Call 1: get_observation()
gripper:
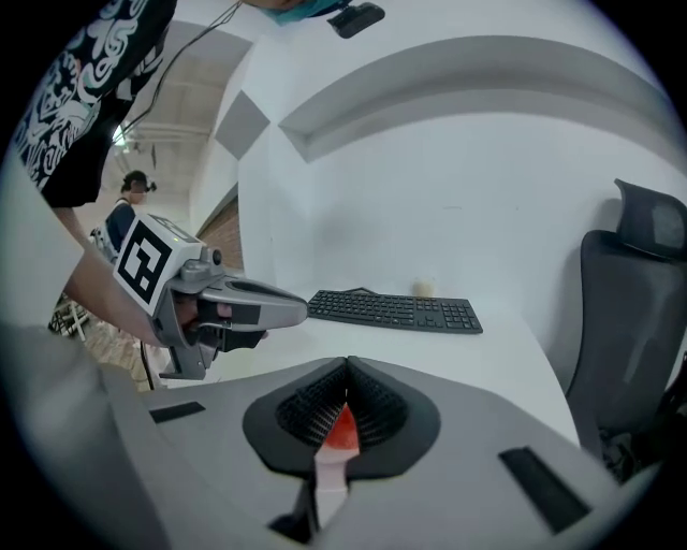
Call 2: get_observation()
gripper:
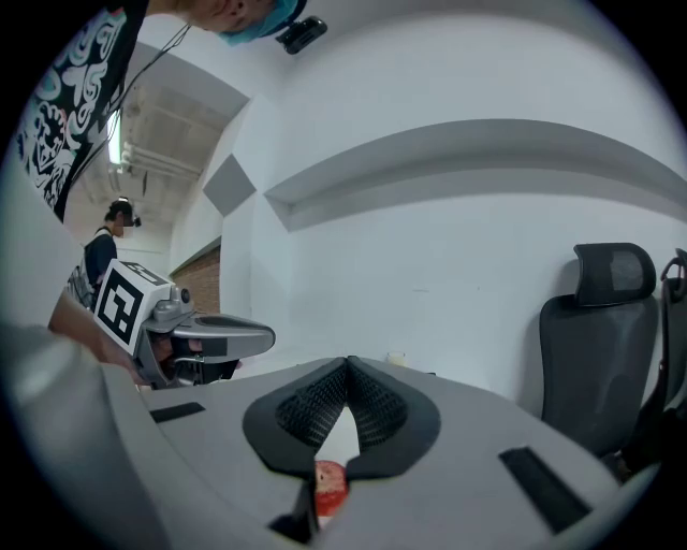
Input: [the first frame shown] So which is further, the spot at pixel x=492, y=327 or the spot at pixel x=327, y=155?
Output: Comparing the spot at pixel x=492, y=327 with the spot at pixel x=327, y=155, the object at greater depth is the spot at pixel x=327, y=155.
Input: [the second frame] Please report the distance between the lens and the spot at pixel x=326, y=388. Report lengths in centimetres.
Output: In camera coordinates, the spot at pixel x=326, y=388 has a depth of 8.2 cm.
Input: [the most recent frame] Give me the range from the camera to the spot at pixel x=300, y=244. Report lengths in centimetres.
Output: The spot at pixel x=300, y=244 appears at a camera distance of 74.4 cm.
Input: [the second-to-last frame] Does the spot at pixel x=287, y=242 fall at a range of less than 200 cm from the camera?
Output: yes
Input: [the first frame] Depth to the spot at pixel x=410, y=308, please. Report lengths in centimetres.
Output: The spot at pixel x=410, y=308 is at a depth of 38.5 cm.
